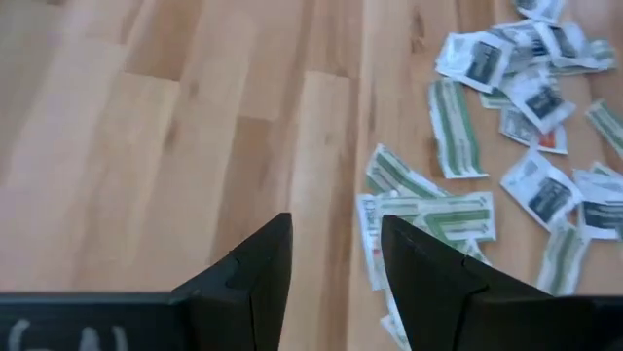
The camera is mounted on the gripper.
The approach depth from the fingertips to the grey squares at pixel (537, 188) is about thirteen centimetres.
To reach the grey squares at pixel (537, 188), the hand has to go right.
